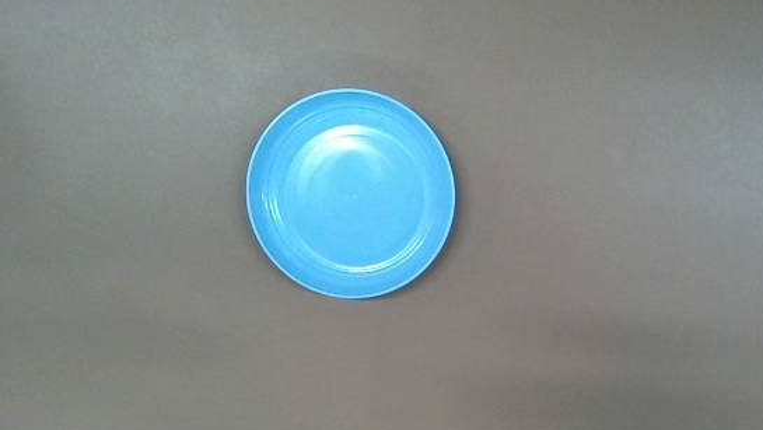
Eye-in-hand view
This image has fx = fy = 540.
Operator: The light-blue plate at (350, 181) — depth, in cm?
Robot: I'd say 53.1 centimetres.
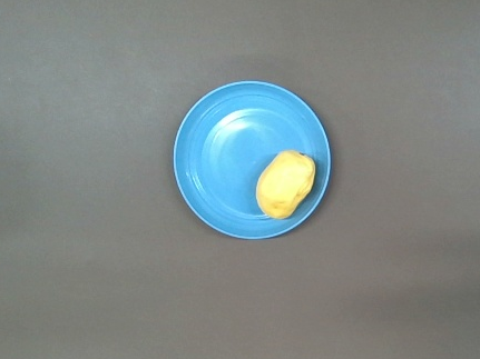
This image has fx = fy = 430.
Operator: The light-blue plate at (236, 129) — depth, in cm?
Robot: I'd say 55.6 centimetres.
